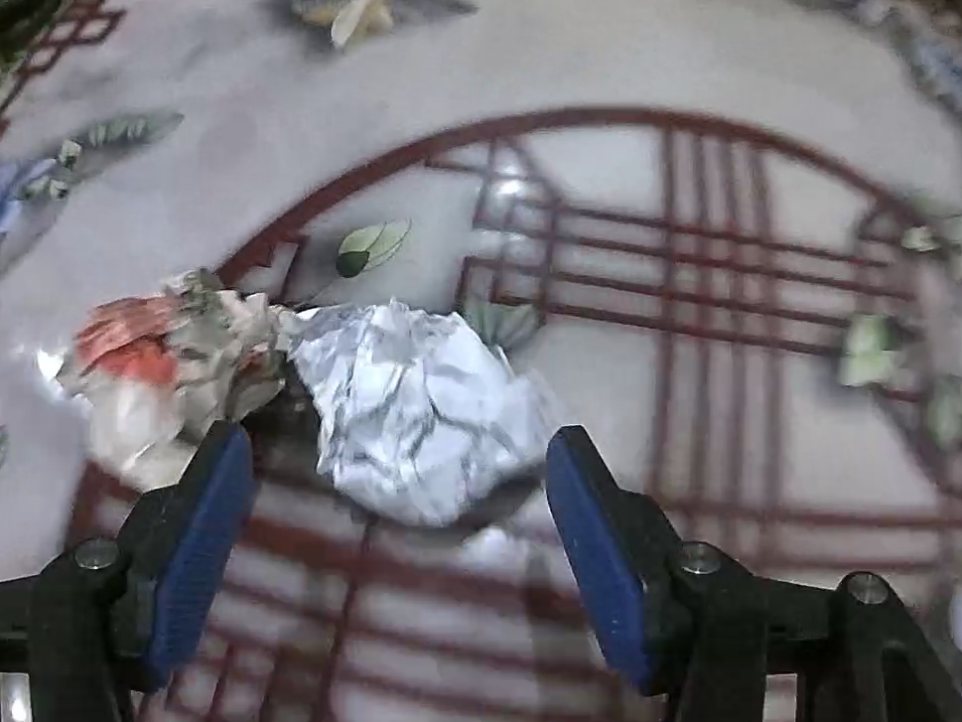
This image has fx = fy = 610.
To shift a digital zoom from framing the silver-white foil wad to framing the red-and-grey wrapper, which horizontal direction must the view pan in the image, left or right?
left
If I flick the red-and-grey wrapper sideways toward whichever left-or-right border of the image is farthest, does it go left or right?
right
